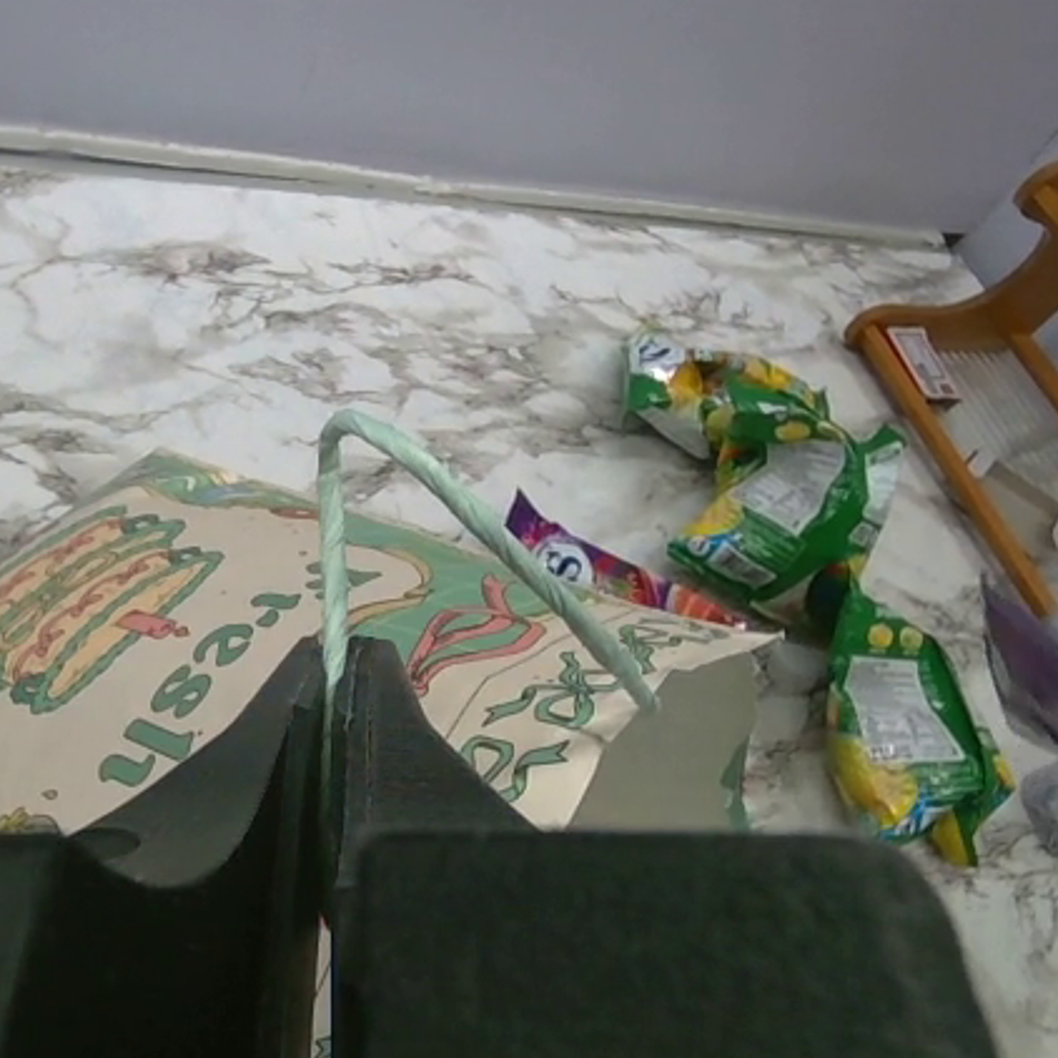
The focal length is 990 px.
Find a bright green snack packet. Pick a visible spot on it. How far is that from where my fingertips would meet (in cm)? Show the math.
Where the fingertips would meet: pixel (340, 659), depth: about 14.9 cm
Bright green snack packet: pixel (916, 763), depth: about 47.5 cm
Ahead = object depth - fingertip depth = 47.5 - 14.9 = 32.6 cm
Right of the fingertips: about 26.5 cm
Down from the fingertips: about 9.2 cm
Total distance = sqrt(ahead^2 + right^2 + down^2) = sqrt(32.6^2 + 26.5^2 + 9.2^2) = 43.0 cm
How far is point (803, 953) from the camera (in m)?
0.031
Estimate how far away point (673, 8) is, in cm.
66.6
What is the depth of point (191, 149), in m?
0.666
